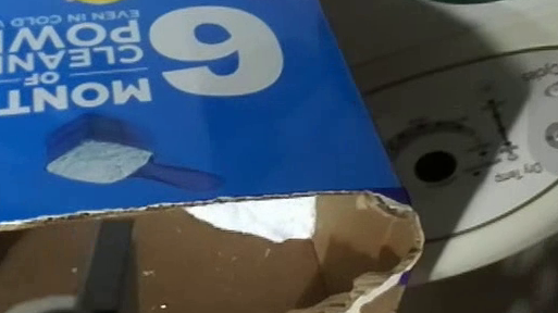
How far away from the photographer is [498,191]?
69.7 centimetres

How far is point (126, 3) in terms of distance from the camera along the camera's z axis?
1.626 feet

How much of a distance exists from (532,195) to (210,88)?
1.202ft

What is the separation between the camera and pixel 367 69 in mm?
689

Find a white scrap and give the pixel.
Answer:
(264, 217)

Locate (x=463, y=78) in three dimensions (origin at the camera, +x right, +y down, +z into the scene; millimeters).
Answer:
(150, -64, 671)

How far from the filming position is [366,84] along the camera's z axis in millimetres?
694

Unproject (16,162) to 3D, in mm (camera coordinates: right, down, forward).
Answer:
(-131, 3, 389)

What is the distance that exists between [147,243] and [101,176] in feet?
0.449

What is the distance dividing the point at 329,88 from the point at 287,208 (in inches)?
4.67

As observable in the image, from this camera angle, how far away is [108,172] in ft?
1.278

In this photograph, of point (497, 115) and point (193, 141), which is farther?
point (497, 115)

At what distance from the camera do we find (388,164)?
1.351 ft

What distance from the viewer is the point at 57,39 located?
46.2cm

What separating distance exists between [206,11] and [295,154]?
0.139m

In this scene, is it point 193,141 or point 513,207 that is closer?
point 193,141

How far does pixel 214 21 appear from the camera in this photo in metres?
0.492

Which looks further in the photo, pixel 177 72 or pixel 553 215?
pixel 553 215
